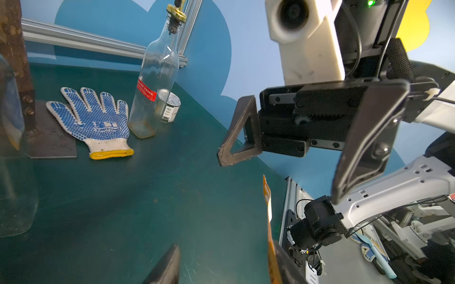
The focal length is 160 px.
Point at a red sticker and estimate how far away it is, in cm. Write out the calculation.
Pixel: (146, 90)
Edge pixels: (137, 83), (155, 98)
Span in the image = √((155 - 137)² + (98 - 83)²) = 23 px
Physical span ≈ 4.7 cm
Depth = focal length × physical span / span in the image = 160 × 4.7 / 23 = 32.7 cm
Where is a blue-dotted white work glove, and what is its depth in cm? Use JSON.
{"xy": [98, 118], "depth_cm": 34.2}
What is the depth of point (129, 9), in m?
0.46
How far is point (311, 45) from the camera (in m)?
0.12
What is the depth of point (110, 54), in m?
0.48
